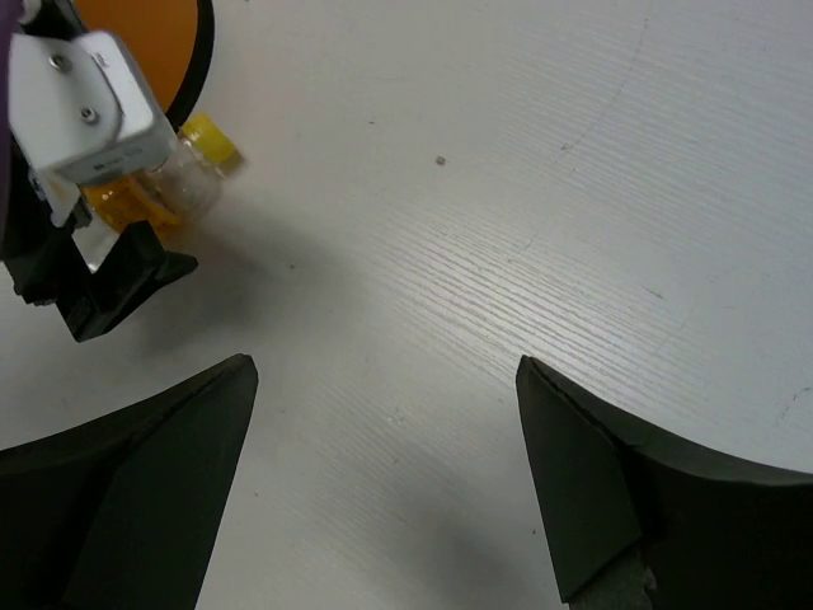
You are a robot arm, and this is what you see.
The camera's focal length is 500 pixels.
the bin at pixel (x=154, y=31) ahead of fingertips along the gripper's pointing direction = 286 mm
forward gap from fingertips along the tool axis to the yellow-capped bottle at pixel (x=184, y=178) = 192 mm
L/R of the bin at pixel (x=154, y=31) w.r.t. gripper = Left
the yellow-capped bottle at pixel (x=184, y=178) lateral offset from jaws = 142 mm left
